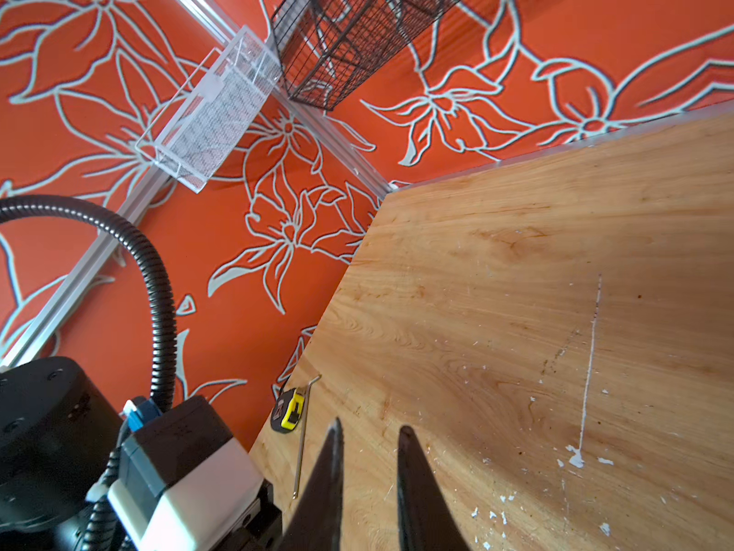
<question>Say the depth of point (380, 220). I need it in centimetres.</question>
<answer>About 76.7 centimetres.</answer>
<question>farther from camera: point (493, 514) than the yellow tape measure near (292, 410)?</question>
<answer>No.</answer>
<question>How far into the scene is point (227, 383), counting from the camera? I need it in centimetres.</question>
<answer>About 68.9 centimetres.</answer>
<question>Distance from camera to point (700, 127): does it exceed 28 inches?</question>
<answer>No.</answer>
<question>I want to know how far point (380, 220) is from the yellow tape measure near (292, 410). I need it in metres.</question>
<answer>About 0.443 metres.</answer>
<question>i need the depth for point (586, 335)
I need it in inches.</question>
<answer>About 12.0 inches.</answer>
